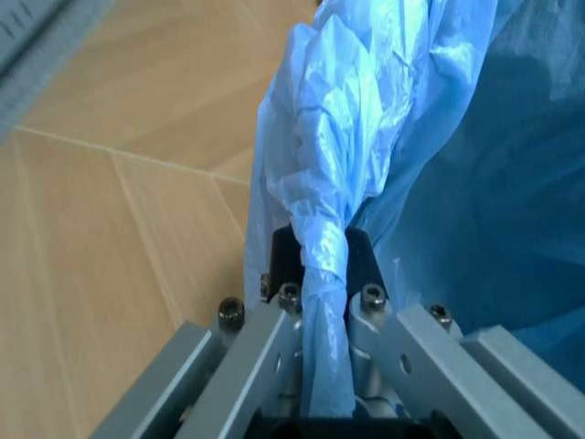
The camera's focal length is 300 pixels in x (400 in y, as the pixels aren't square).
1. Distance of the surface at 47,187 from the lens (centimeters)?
48.3 cm
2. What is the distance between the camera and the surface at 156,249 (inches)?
17.8 in
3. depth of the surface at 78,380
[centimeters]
36.6 cm
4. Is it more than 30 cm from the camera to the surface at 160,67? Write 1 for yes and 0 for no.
1
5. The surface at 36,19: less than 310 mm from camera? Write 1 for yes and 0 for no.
0
